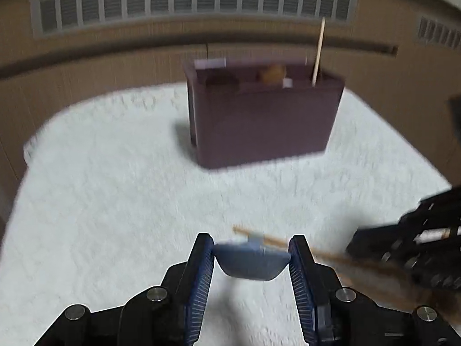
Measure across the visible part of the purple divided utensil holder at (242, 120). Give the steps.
Physical size: about 13.3 cm
Opposite edges: (259, 57), (275, 158)
Apparent size = sqrt((275 - 259)^2 + (158 - 57)^2) = 102 px
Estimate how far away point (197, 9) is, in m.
0.390
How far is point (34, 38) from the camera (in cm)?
31.5
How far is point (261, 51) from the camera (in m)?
0.473
